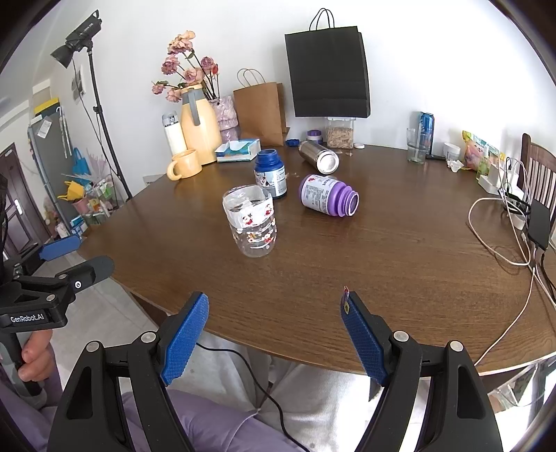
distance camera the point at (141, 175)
About 1334 mm.
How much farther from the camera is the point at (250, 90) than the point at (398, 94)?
About 145 mm.
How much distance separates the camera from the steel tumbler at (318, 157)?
About 492 mm.
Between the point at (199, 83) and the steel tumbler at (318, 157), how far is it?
About 515 mm.
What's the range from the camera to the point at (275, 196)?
About 444 mm.
